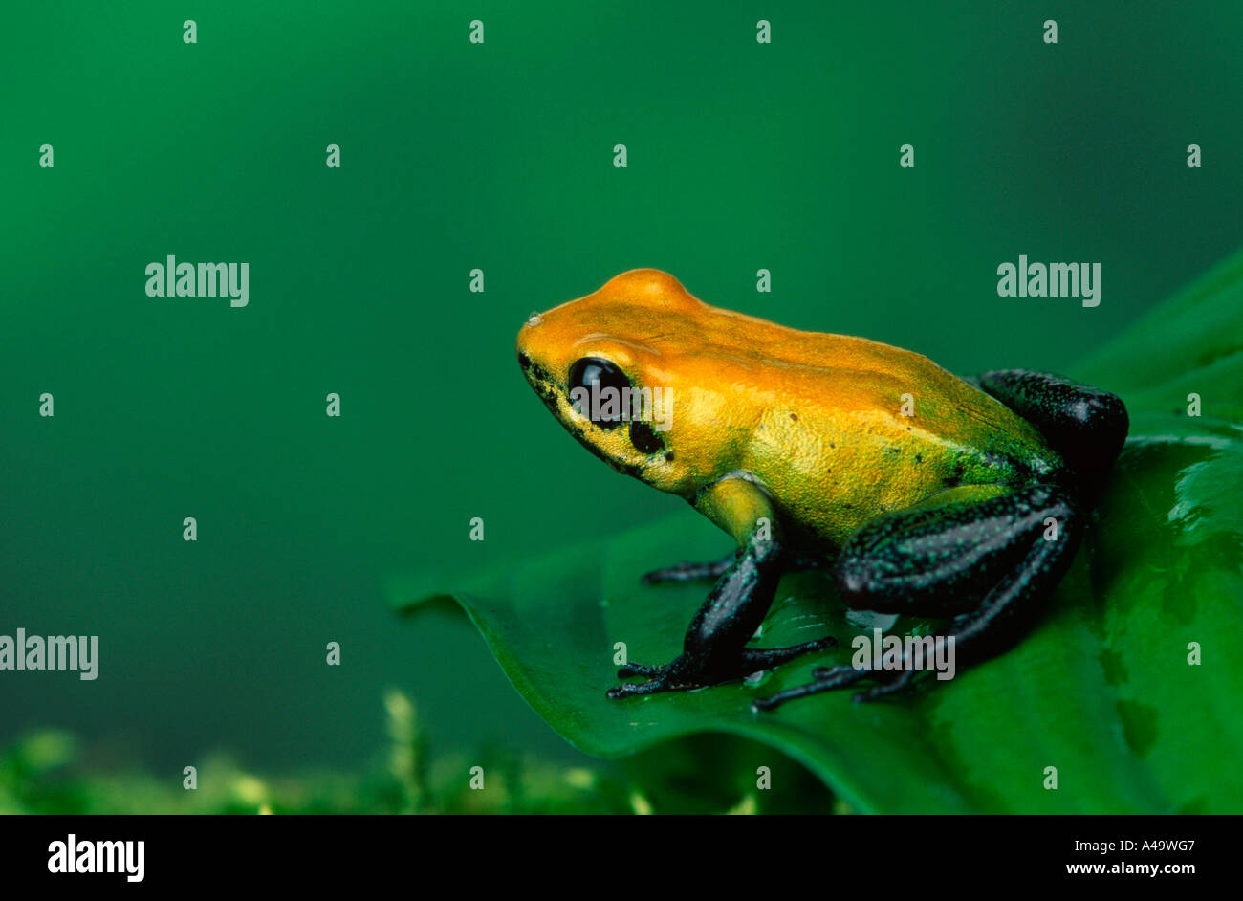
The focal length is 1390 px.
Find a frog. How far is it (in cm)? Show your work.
Location: (825, 472)
Edge pixels: (527, 378), (1074, 552)
Size in pixels = sqrt((1074 - 527)^2 + (552 - 378)^2) = 574 px
Real size ≈ 3.5 cm
Distance = focal length * real size / size in pixels = 1390 * 3.5 / 574 = 8.5 cm
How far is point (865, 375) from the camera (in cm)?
8.6
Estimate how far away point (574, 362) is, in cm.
8.9
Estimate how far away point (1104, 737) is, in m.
0.065
